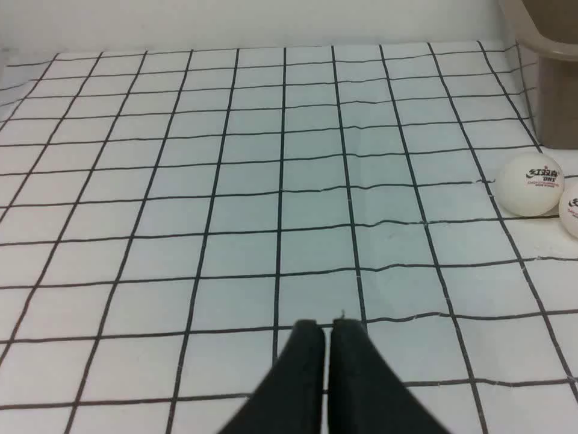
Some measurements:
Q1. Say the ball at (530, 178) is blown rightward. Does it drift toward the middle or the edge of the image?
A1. the edge

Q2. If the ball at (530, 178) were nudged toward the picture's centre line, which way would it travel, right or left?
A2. left

